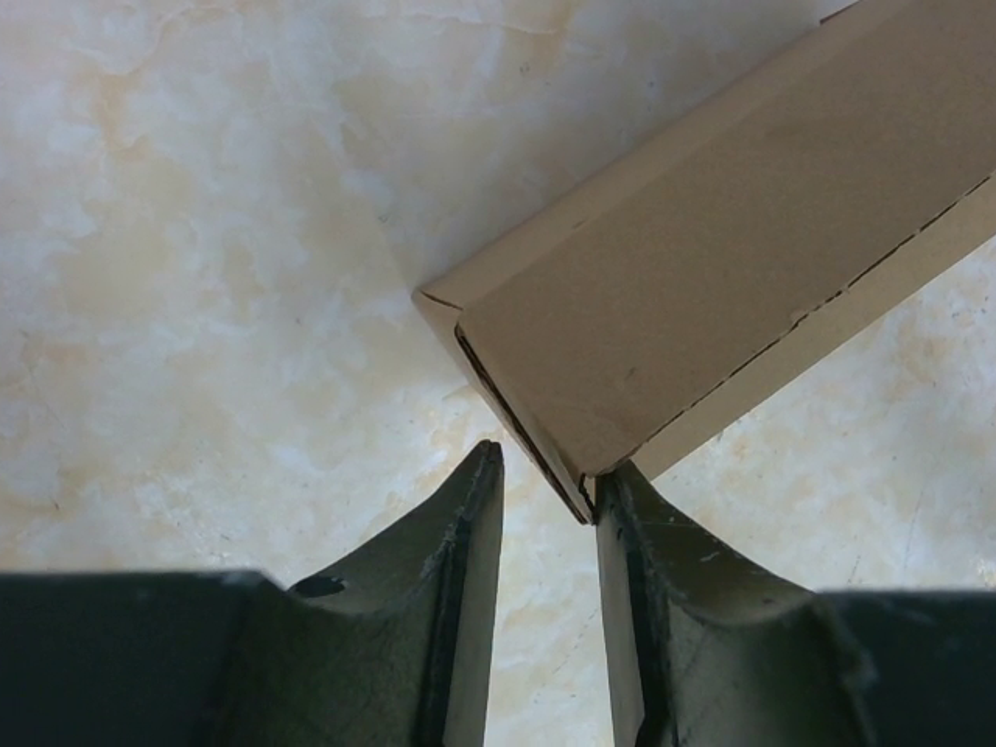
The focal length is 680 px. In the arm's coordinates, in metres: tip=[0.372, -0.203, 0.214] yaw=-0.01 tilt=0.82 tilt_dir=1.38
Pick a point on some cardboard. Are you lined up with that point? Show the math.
Cardboard: at (654, 304)
Spot straight below the gripper: (475, 385)
Error right in the image ~ 0.031 m
Error up in the image ~ 0.035 m
Image right, in the arm's axes = (cos(yaw), sin(yaw)) = (cos(-0.01), sin(-0.01)) = (1.000, -0.010)
Image up, in the arm's axes = (-sin(yaw), cos(yaw)) = (0.010, 1.000)
Move = error right * image right + error up * image up = 0.031 * (1.000, -0.010) + 0.035 * (0.010, 1.000) = (0.031, 0.035) m
Goal = tip + move = (0.372, -0.203) + (0.031, 0.035) = (0.403, -0.168) m
Length of the move = sqrt(0.031**2 + 0.035**2) = 0.047 m
Lined up (within 0.02 m)? 0.047 >= 0.02, so no
